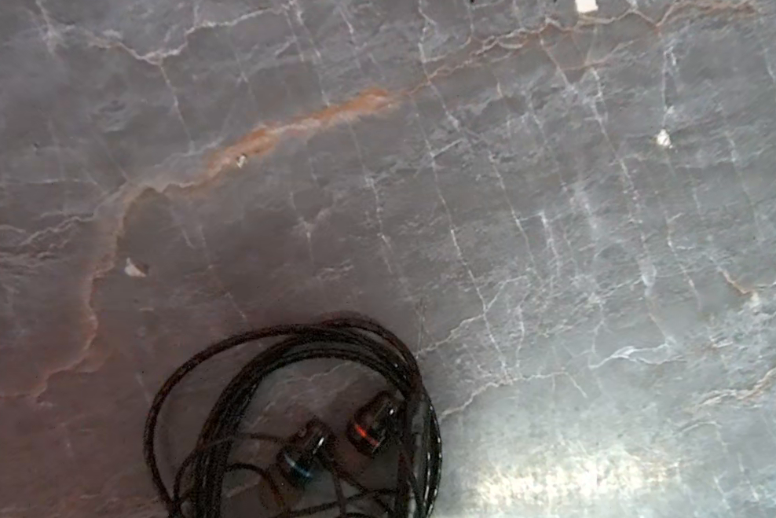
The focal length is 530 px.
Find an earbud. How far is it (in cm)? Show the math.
Pixel: (375, 418)
Edge pixels: (355, 446), (394, 394)
Size in pixels = √((394 − 355)² + (446 − 394)²) = 65 px
Actual size ≈ 1.7 cm
Distance = focal length × actual size / size in pixels = 530 × 1.7 / 65 = 13.9 cm
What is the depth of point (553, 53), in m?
0.152
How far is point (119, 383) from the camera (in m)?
0.143
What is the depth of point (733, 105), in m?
0.159
